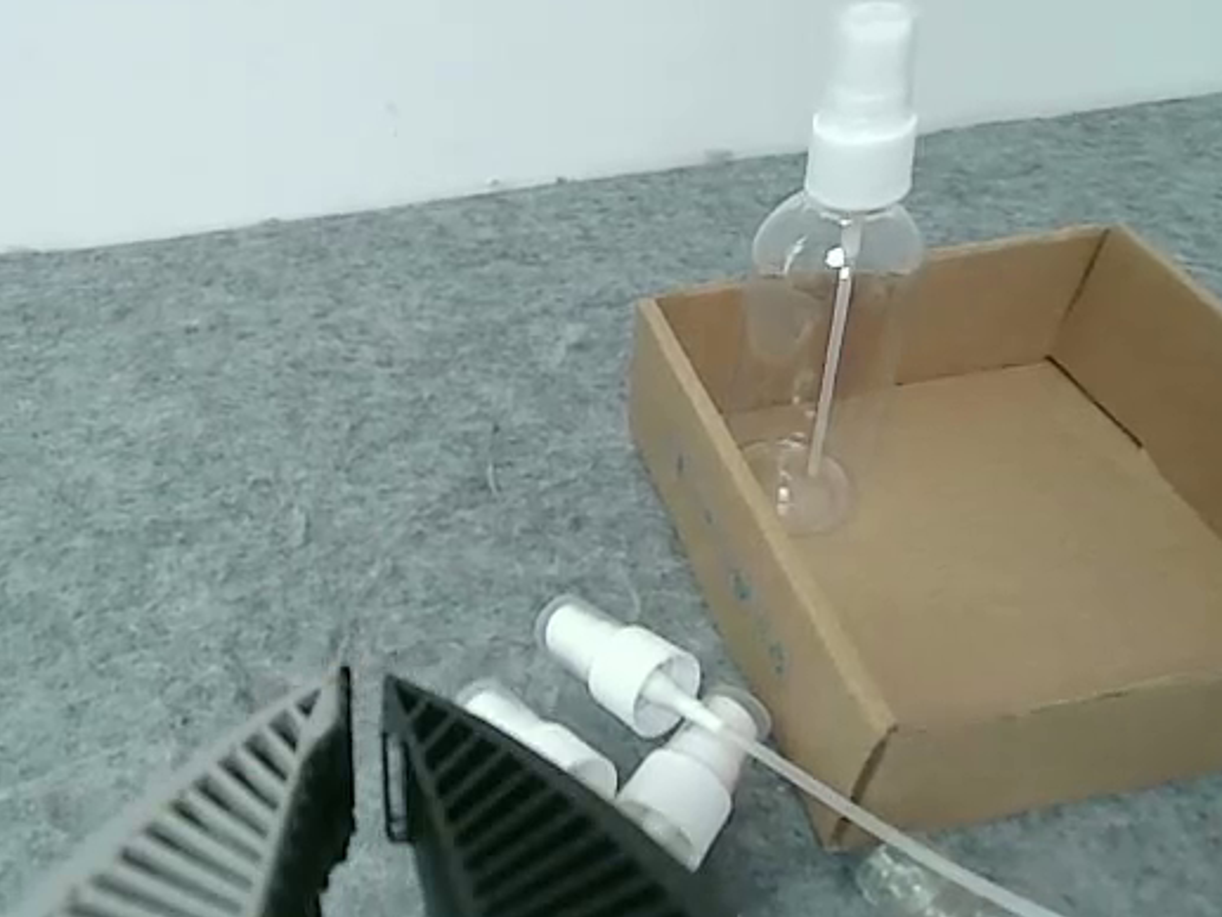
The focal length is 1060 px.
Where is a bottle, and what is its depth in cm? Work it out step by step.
Position in the image: (837, 254)
Edge pixels: (752, 247), (909, 282)
Size in pixels = sqrt((909 - 752)^2 + (282 - 247)^2) = 161 px
Actual size: about 4.0 cm
Distance from the camera = focal length * actual size / size in pixels = 1060 * 4.0 / 161 = 26.3 cm
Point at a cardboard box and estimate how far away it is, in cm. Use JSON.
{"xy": [1001, 644], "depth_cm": 28.7}
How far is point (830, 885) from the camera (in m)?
0.238
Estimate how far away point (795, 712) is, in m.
0.251
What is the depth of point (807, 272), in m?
0.262
